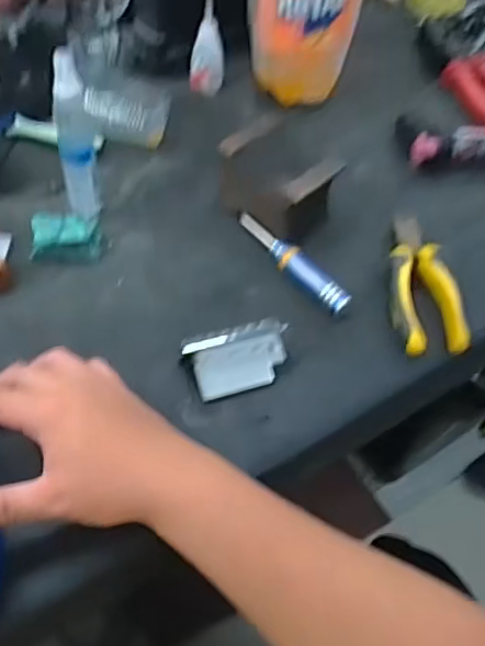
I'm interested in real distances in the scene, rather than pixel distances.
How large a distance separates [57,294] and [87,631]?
0.696 metres

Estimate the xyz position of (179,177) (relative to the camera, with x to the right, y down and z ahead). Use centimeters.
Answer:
(-6.5, -13.6, 65.6)

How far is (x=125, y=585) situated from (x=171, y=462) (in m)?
0.712

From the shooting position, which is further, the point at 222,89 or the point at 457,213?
the point at 222,89

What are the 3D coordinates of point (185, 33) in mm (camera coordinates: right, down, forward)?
(-61, -284, 708)

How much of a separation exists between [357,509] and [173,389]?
2.631ft

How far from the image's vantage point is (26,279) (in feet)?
1.786

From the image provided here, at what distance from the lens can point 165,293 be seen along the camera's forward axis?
555 millimetres

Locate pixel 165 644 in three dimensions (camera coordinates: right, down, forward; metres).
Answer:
(-0.130, 0.541, 0.976)

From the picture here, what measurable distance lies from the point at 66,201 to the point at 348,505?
2.645 ft

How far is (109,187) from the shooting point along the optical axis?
63.2 cm

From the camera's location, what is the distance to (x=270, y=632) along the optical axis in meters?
0.369

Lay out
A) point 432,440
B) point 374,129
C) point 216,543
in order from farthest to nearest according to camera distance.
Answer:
point 432,440, point 374,129, point 216,543

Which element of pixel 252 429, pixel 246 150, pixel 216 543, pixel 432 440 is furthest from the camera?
pixel 432 440

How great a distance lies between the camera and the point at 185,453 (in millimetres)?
398

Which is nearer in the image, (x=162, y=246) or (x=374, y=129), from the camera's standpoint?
(x=162, y=246)

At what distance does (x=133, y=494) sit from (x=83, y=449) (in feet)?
0.138

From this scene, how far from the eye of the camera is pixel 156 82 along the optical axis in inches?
29.04

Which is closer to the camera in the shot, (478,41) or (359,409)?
(359,409)

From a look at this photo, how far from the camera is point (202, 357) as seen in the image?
48.6 cm

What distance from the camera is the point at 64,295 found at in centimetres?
53.8

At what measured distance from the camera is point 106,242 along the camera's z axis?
583mm

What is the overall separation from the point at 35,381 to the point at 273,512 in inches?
7.26
